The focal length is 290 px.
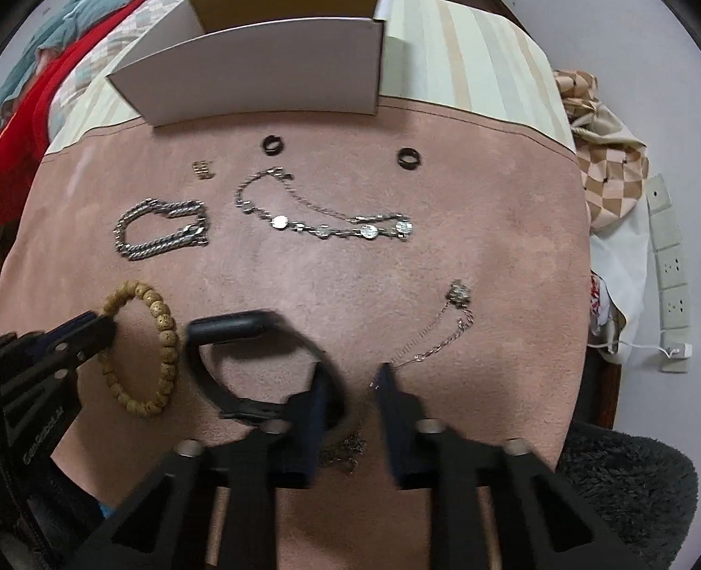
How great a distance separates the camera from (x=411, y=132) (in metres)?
0.15

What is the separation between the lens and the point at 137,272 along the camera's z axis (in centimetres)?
13.7

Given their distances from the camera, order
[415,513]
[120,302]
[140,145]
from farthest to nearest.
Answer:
1. [140,145]
2. [120,302]
3. [415,513]

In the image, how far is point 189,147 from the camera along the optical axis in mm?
153

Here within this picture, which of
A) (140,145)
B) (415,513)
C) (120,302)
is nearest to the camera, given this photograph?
(415,513)

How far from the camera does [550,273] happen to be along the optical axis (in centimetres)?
13.2

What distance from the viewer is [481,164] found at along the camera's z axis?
0.477 ft

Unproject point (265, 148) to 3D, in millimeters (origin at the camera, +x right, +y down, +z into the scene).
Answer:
(-49, -80, 148)

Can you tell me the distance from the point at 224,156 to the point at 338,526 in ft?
0.72

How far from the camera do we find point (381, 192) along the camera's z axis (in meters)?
0.14

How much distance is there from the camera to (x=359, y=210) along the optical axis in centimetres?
14.0

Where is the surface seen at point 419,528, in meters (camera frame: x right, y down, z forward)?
(0.037, 0.128, 0.107)

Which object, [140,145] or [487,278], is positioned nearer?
[487,278]

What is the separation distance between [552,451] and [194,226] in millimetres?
241

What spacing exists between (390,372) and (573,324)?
0.11 m

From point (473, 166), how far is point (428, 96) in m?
0.06

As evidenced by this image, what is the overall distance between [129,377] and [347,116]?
204 mm

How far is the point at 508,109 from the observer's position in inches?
6.12

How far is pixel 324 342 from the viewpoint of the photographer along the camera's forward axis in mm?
128

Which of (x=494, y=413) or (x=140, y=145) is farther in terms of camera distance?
(x=140, y=145)

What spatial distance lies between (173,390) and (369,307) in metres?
0.11

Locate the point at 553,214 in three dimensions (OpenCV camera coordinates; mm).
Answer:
(125, -45, 139)
